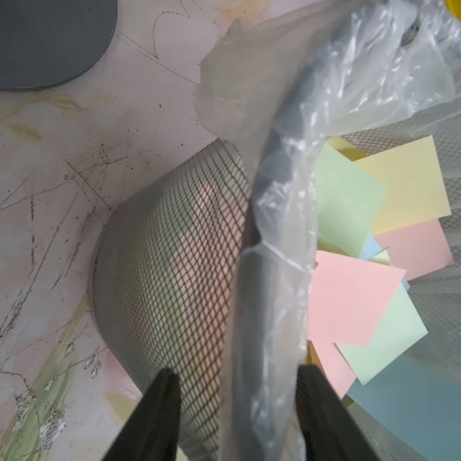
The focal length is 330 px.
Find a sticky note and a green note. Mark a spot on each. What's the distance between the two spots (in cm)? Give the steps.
Sticky note: pixel (417, 402), depth ~ 21.0 cm
Green note: pixel (349, 190), depth ~ 19.5 cm
Gap in the image plane ~ 13.7 cm
Depth gap = 21.0 - 19.5 = 1.5 cm
Distance = sqrt(gap in the image plane**2 + depth gap**2) = sqrt(13.7**2 + 1.5**2) = 13.8 cm
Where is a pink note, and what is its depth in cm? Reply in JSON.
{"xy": [417, 245], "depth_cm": 22.8}
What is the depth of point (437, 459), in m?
0.193
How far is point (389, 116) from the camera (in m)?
0.171
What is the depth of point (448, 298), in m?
0.237
